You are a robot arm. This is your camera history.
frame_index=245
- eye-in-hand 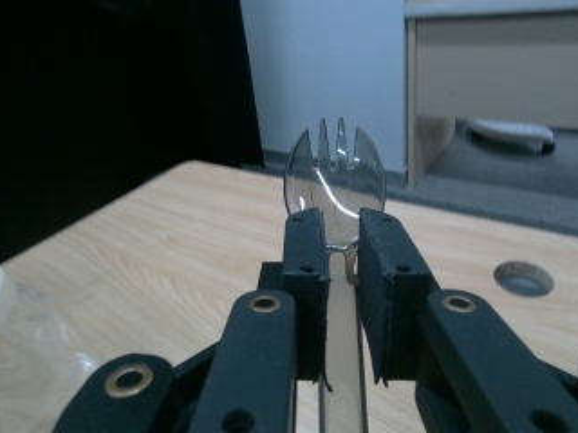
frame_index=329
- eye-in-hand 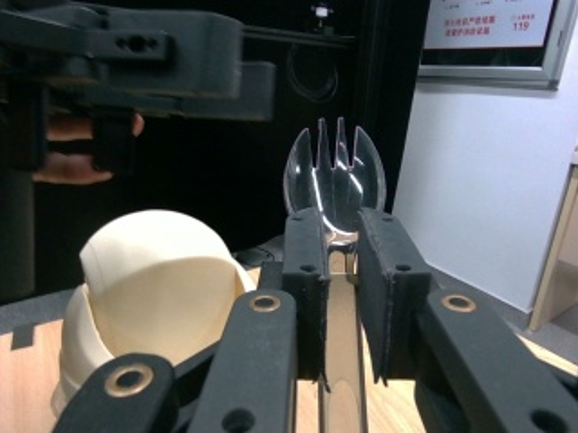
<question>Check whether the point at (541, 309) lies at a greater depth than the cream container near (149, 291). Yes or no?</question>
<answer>Yes.</answer>
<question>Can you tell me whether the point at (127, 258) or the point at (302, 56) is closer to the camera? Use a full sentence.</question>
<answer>When the point at (127, 258) and the point at (302, 56) are compared by distance to the camera, the closer is the point at (127, 258).</answer>
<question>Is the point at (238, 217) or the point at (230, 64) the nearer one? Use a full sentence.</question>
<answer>In the depth comparison of the point at (238, 217) and the point at (230, 64), the closer one is the point at (230, 64).</answer>
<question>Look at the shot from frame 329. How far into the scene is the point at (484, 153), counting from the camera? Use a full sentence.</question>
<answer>Relative to the camera, the point at (484, 153) sits at a depth of 1511 mm.</answer>
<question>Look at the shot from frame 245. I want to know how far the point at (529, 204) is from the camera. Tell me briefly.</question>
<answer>The point at (529, 204) sits 1402 mm from the camera.</answer>
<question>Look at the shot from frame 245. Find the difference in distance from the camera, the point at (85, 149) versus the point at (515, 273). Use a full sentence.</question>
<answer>The additional distance from the camera to the point at (85, 149), beyond the point at (515, 273), is 1147 mm.</answer>
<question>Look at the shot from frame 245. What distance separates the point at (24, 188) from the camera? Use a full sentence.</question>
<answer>Measured from the camera, the point at (24, 188) is 1374 mm away.</answer>
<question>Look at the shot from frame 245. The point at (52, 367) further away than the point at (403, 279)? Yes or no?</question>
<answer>Yes.</answer>
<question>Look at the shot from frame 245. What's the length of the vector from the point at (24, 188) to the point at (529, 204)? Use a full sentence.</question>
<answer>Between the point at (24, 188) and the point at (529, 204), the distance is 1793 mm.</answer>
